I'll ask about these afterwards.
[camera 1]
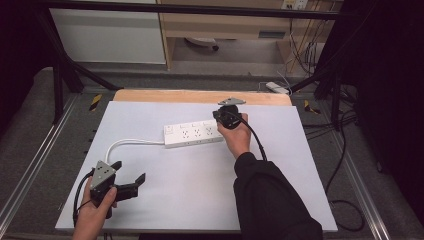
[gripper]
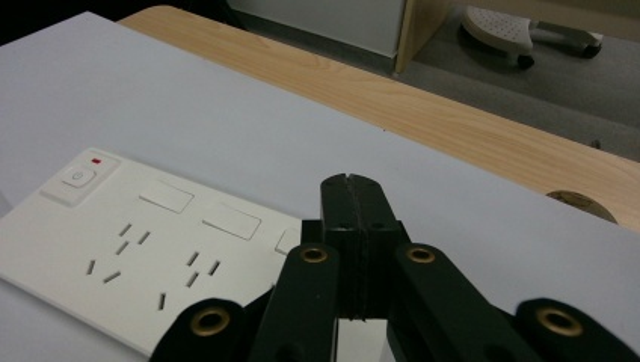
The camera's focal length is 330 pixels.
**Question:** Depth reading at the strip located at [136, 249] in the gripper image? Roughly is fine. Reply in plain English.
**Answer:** The camera sees the strip located at [136, 249] in the gripper image at a depth of 7 inches.

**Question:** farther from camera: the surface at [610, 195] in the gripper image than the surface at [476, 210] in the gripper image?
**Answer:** yes

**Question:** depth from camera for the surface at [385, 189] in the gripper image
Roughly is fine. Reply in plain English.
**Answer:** In camera coordinates, the surface at [385, 189] in the gripper image has a depth of 9 inches.

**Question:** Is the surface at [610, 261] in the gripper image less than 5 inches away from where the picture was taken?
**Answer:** no

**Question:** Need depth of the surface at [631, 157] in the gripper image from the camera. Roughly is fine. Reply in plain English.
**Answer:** The depth of the surface at [631, 157] in the gripper image is 43 inches.

